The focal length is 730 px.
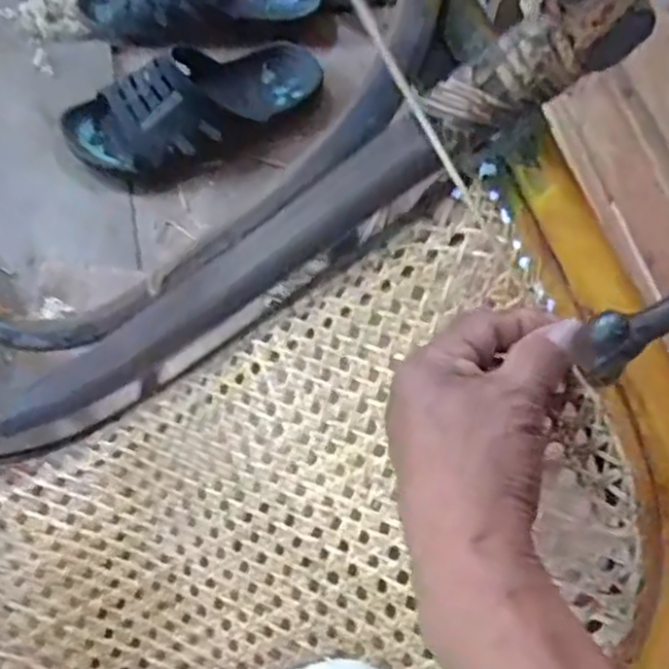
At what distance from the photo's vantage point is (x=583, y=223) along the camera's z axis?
33.4 cm

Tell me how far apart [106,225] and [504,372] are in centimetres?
45.4

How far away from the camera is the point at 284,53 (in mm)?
729

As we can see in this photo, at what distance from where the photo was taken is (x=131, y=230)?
0.65 meters

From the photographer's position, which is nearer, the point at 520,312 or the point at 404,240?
the point at 520,312

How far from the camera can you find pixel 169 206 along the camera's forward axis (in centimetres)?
66.3

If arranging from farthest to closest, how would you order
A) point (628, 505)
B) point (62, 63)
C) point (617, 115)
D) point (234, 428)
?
point (62, 63) → point (617, 115) → point (234, 428) → point (628, 505)

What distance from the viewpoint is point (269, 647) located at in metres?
0.40

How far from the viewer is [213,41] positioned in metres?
0.73

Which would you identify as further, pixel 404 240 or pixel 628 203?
pixel 628 203

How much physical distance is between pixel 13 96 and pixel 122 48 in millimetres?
115

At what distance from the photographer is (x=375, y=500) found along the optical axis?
1.236ft

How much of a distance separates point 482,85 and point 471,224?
0.215 feet

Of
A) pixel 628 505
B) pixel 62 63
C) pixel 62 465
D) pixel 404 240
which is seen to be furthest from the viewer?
pixel 62 63

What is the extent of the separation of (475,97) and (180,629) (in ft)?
1.09

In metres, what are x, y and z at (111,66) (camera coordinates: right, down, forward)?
(-0.220, -0.264, 0.716)

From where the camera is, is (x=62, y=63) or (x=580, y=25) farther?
(x=62, y=63)

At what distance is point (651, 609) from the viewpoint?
317 millimetres

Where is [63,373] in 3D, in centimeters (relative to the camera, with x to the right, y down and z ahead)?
(-16.9, 2.5, 45.6)

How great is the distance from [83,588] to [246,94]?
0.46 m

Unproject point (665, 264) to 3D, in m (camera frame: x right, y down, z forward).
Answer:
(0.242, -0.052, 0.533)

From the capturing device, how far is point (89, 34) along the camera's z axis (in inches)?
29.37

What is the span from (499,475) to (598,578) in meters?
0.09
